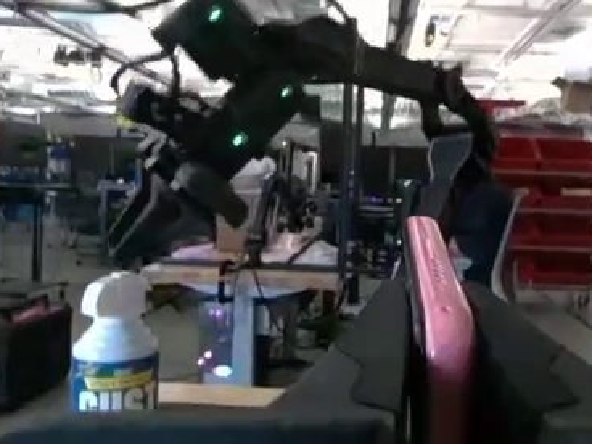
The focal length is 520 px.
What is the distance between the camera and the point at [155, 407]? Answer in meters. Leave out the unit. 0.464
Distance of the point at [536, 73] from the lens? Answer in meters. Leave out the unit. 4.833
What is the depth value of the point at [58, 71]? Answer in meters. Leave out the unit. 5.103
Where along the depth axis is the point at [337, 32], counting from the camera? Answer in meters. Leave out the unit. 0.468
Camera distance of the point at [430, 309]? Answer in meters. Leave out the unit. 0.082
